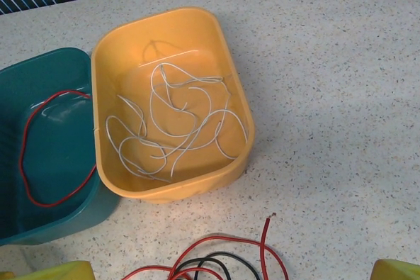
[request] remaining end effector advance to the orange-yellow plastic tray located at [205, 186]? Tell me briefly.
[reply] Around 7.1 inches to go.
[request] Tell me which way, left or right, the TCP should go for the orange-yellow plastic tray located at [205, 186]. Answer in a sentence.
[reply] I'd say left.
